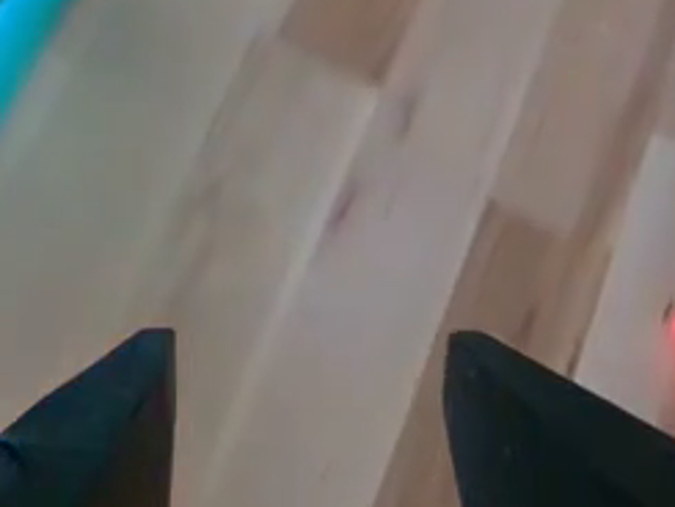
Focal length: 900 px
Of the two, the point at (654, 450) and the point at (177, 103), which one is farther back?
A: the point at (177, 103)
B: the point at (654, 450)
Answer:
A
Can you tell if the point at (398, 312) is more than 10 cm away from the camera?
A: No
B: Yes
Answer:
B
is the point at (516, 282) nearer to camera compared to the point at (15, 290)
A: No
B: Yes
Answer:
A
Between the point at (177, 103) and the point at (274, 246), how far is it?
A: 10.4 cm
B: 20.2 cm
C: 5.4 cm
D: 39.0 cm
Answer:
C
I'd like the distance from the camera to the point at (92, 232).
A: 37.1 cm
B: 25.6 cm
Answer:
B
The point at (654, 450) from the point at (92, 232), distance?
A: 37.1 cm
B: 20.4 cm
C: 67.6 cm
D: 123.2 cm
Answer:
B
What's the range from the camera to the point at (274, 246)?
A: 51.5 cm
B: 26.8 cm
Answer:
B
